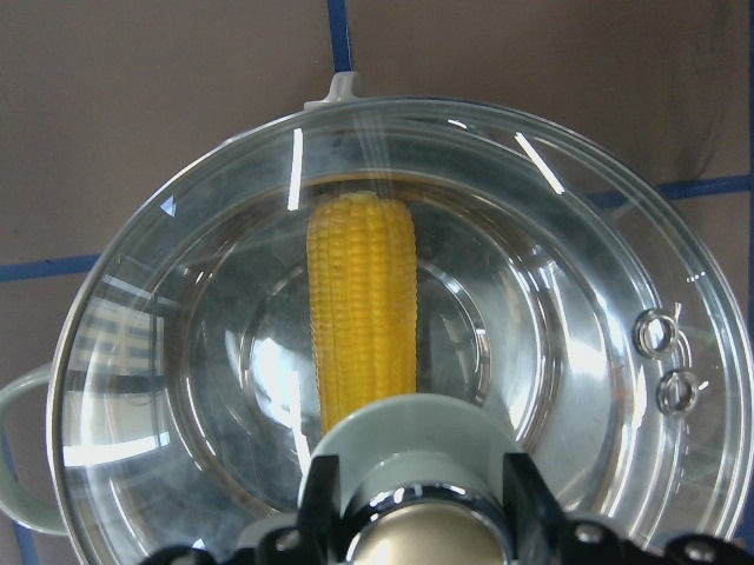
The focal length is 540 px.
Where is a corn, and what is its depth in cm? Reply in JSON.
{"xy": [359, 238], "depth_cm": 23.3}
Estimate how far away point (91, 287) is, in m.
0.184
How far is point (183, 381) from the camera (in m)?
0.249
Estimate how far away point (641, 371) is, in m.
0.211
